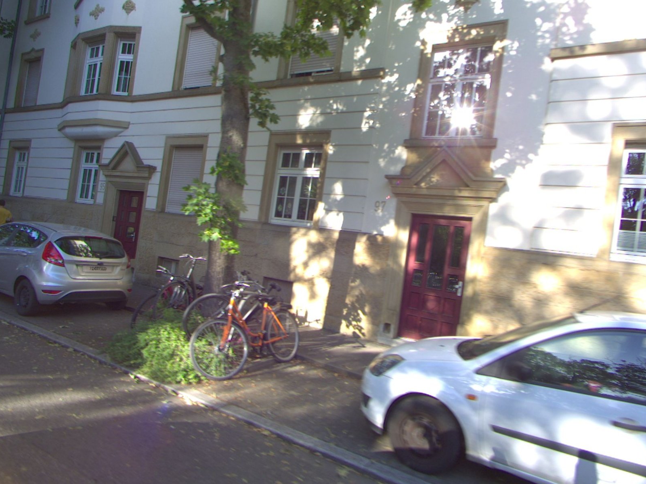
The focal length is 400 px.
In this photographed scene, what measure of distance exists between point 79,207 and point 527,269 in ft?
40.8

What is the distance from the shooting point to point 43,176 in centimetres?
1367

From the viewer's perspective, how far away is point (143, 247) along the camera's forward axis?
35.2 ft

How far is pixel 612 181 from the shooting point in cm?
584

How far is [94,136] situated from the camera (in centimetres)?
1202

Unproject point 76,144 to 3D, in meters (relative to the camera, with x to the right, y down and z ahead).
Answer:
(-7.85, -2.99, 12.88)

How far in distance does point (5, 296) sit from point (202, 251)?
3805 millimetres

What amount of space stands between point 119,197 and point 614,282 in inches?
476

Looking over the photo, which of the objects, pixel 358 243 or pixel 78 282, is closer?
pixel 78 282

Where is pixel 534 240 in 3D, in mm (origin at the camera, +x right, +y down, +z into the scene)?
(3354, -25, 6269)

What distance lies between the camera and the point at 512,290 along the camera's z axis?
6.30 m

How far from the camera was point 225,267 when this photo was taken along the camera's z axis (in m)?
5.60

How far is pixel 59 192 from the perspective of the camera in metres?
13.1

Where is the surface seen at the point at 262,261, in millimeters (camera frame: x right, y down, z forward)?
(-1312, 407, 8724)

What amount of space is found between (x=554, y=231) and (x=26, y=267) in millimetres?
8327

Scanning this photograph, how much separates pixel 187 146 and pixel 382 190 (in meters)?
5.59

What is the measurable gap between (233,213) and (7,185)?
1412 centimetres

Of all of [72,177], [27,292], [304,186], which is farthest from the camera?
[72,177]

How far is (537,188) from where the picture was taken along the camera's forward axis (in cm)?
635

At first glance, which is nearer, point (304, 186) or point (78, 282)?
point (78, 282)

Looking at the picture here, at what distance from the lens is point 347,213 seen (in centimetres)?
793

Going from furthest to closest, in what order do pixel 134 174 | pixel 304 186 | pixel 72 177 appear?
pixel 72 177 → pixel 134 174 → pixel 304 186

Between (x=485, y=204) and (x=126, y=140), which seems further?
(x=126, y=140)
